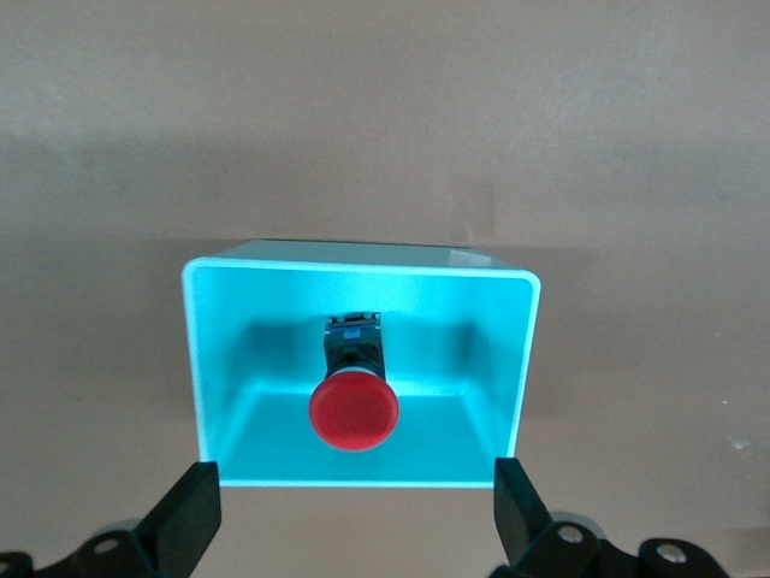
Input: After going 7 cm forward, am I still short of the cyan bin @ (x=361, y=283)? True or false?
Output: true
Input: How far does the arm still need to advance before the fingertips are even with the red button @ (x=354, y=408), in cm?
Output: approximately 3.1 cm
